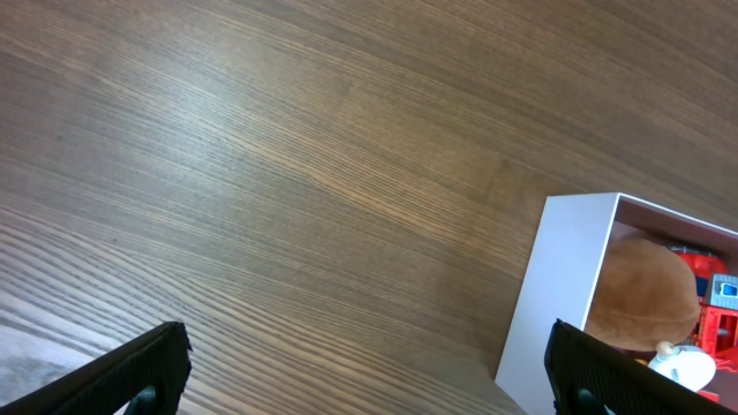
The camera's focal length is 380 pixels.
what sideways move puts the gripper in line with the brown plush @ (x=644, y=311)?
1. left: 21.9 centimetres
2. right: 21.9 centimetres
2
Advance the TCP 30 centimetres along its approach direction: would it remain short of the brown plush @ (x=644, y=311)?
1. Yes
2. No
2
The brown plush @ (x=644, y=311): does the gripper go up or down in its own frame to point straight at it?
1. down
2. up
1
